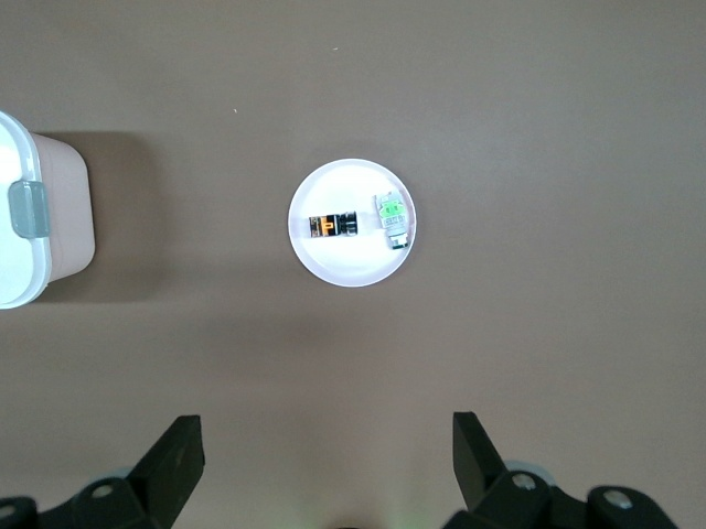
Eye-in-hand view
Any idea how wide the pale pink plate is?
18.4 cm.
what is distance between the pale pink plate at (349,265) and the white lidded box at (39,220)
39.1 cm.
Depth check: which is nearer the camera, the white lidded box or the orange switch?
The white lidded box.
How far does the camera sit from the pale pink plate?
63.7 cm.
